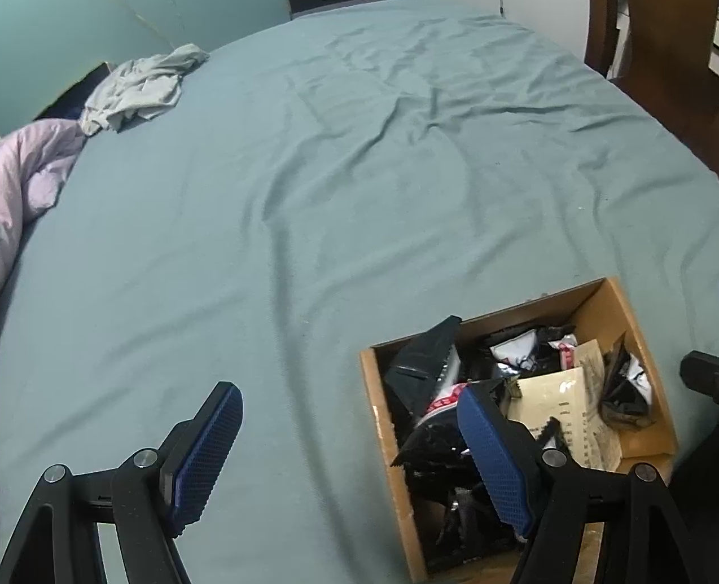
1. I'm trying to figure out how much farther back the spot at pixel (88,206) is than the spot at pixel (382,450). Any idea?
about 10.4 inches
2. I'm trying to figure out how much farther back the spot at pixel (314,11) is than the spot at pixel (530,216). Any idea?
about 36.0 inches
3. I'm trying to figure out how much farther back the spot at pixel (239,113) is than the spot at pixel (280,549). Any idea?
about 10.6 inches
